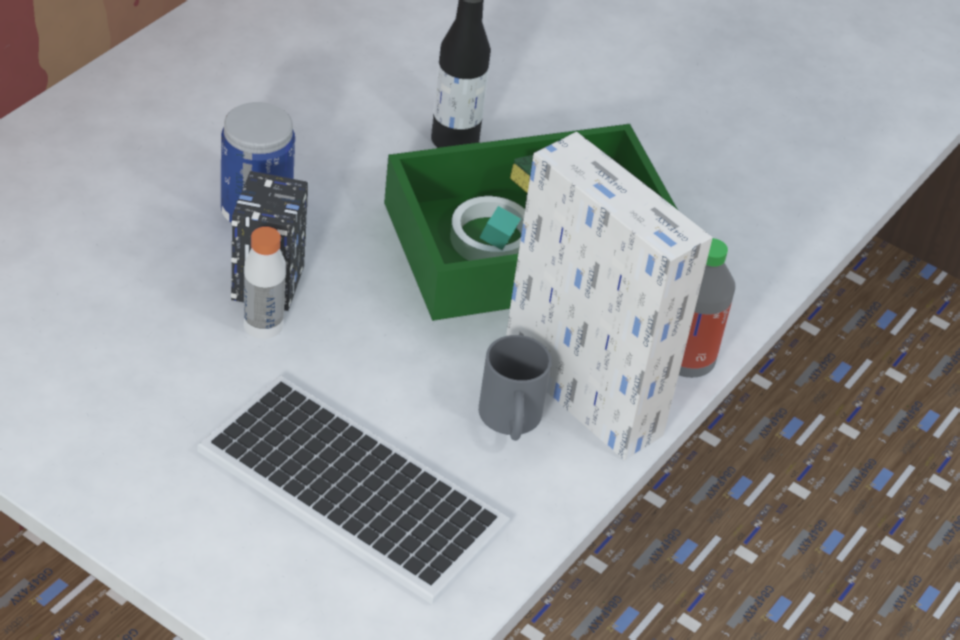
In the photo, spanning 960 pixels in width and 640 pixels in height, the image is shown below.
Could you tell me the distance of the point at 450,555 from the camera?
192.1 cm

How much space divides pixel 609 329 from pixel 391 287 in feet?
1.081

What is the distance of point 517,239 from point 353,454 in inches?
15.72

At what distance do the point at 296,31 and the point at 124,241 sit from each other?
44.9cm

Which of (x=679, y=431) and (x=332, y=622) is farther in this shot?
(x=679, y=431)

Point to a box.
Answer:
(606,291)

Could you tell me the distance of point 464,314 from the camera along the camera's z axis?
2.181 meters

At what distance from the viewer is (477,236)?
2.274 metres

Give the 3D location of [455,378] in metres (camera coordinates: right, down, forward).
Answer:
(-0.026, 0.063, 2.114)

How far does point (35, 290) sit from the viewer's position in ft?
7.042

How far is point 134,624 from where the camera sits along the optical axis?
9.027ft

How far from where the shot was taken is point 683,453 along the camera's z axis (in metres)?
3.081

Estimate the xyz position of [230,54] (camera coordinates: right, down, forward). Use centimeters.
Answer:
(-31.5, -33.6, 247.4)

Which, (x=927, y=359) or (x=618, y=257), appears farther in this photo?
(x=927, y=359)

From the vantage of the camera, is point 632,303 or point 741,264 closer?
point 632,303

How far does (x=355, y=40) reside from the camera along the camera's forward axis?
8.268 ft

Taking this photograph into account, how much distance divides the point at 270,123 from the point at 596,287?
1.493 ft

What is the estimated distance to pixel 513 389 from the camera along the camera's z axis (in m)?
2.014
